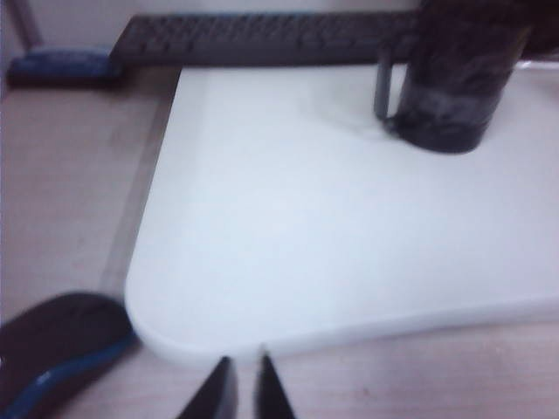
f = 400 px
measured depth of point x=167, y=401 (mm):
209
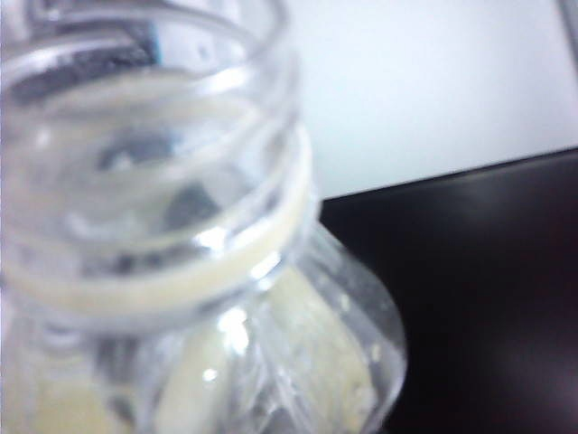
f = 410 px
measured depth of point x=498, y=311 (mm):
202
